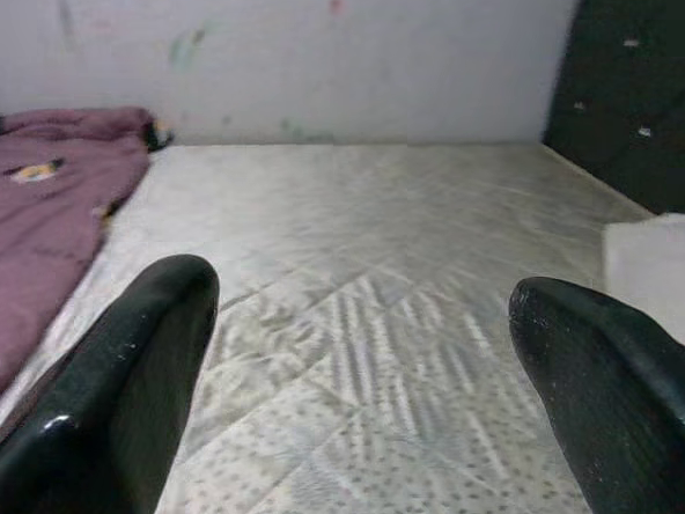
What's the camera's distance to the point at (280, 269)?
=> 857mm
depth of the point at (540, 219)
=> 1082mm
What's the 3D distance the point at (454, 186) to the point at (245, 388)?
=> 819mm
